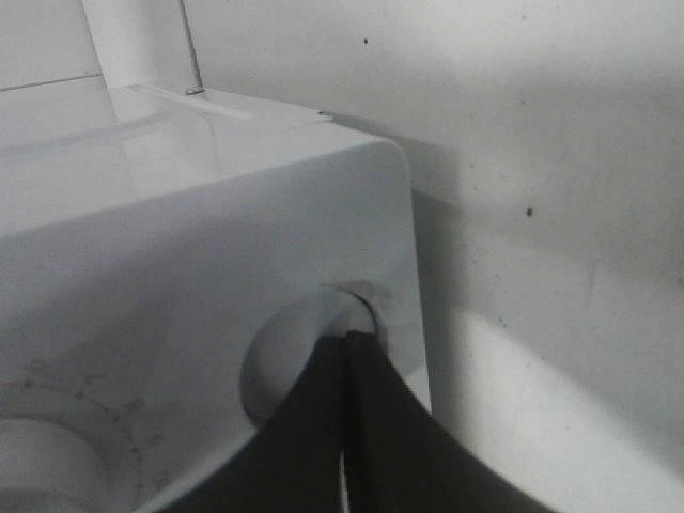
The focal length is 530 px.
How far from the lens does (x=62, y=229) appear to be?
8.8 cm

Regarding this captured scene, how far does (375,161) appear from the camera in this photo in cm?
11.2

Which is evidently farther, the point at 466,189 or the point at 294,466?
the point at 466,189

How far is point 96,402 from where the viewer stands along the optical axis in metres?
0.096

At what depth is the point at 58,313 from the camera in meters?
0.090

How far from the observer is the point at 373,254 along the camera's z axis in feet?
0.380

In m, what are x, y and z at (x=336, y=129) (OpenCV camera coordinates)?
(-0.001, -0.026, 0.130)

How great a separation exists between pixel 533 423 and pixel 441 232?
0.052 m

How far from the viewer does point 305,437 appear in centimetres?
7.7

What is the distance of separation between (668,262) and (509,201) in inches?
1.40

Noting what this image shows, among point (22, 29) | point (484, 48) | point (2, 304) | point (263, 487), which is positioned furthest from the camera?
point (22, 29)

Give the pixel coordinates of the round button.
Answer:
[306, 357]

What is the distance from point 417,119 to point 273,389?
2.99 inches

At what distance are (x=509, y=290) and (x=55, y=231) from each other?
9.4cm

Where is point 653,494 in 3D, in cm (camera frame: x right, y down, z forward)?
(6.0, 5.0, 10.4)

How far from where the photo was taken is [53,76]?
767 millimetres

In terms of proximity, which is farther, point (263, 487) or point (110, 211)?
point (110, 211)

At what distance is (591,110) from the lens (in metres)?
0.093
